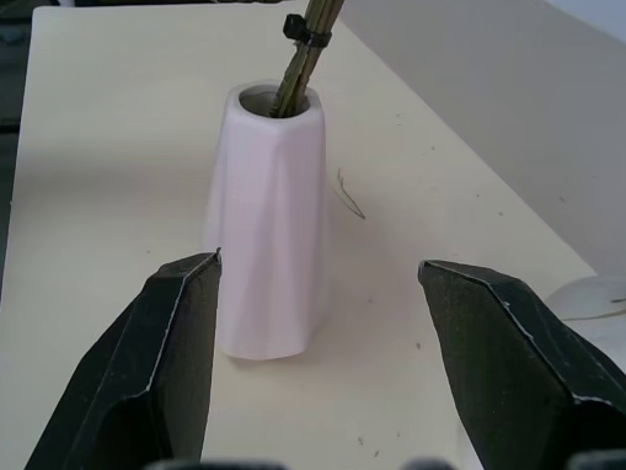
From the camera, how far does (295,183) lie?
0.209 metres

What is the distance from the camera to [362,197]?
40.3 centimetres

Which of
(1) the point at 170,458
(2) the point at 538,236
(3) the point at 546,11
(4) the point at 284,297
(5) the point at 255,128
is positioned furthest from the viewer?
(3) the point at 546,11

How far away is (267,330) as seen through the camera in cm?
25.6

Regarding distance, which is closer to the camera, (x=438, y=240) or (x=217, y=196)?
(x=217, y=196)

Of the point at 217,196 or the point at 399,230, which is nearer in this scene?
the point at 217,196

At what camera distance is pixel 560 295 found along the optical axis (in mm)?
201

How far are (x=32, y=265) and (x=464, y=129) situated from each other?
16.37 inches

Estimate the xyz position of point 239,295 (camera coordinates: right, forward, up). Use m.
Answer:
(-0.037, 0.242, -0.030)

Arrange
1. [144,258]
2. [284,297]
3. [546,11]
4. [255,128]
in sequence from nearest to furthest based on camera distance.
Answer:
[255,128] → [284,297] → [144,258] → [546,11]

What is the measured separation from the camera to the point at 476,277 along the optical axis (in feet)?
0.278

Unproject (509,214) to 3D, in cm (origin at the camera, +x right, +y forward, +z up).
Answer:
(16.4, 41.6, 1.7)

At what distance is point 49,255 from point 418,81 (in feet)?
1.445

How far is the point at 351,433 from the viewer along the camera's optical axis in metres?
0.257

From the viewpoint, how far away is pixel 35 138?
1.323ft

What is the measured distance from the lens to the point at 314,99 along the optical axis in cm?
20.9

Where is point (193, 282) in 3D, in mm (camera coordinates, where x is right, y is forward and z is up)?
(-20, 79, -8)

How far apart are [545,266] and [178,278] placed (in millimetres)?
357

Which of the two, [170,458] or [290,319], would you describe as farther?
[290,319]

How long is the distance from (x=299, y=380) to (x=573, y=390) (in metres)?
0.224

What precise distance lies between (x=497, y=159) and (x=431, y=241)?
153 millimetres

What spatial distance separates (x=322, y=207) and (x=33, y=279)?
19.6cm

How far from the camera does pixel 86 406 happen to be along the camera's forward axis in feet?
0.192
